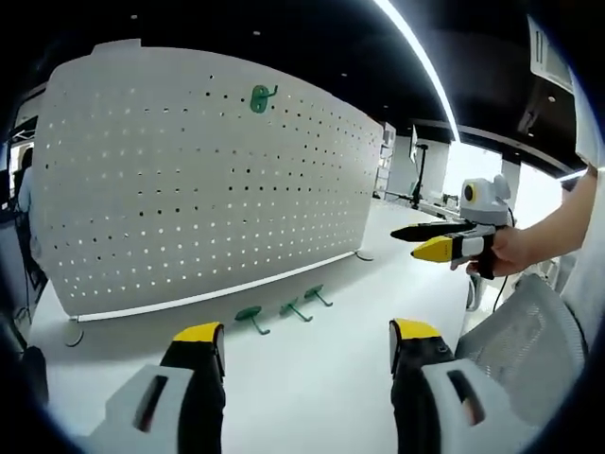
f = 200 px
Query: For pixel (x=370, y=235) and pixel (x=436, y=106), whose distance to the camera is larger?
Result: pixel (x=436, y=106)
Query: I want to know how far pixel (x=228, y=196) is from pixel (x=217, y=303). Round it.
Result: 17 centimeters
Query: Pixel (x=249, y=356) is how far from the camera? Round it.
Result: 21 centimeters
